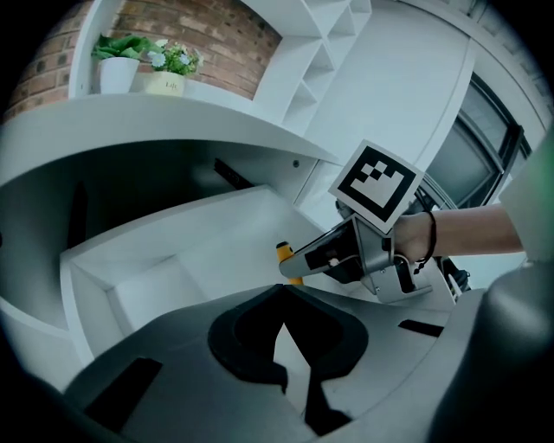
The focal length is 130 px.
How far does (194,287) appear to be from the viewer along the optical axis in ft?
0.497

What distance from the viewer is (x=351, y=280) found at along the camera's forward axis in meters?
0.168

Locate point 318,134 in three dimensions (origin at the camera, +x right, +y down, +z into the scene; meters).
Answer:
(0.270, -0.588, 0.777)

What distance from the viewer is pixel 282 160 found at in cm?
26.1

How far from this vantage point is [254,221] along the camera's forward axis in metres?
0.295

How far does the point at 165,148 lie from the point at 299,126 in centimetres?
72.8

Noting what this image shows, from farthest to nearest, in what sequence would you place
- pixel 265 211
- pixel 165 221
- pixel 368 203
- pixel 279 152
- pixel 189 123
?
pixel 265 211, pixel 279 152, pixel 165 221, pixel 368 203, pixel 189 123

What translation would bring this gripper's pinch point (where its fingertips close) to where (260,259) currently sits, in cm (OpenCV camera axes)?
(-4.2, 1.8, 12.4)

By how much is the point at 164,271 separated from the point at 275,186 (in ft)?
0.859

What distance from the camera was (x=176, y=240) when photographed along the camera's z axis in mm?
152

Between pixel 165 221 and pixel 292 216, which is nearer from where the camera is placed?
pixel 165 221

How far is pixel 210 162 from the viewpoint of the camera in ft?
1.280

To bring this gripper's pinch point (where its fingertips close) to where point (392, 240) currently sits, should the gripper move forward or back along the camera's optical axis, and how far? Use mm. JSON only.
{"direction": "back", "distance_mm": 25}

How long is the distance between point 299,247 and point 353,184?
0.667 ft

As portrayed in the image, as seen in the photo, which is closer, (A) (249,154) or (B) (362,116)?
(A) (249,154)

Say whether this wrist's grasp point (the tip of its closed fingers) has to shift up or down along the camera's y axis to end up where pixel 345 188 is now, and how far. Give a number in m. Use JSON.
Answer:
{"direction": "up", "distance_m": 0.082}

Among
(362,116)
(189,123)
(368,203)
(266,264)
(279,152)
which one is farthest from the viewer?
(362,116)

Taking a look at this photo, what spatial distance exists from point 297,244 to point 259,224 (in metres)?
0.097

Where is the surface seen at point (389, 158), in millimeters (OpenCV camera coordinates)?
(94, -53, 86)

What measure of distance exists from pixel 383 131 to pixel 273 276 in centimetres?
100.1

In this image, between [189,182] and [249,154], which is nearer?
[249,154]

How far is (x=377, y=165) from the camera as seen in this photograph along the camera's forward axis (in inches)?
3.61

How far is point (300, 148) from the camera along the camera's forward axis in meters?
0.115

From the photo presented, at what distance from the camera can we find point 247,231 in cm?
26.7

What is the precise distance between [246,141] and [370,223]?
108mm

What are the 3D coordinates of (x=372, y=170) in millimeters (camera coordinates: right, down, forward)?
(80, -43, 94)

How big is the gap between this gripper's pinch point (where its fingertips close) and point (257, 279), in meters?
0.111
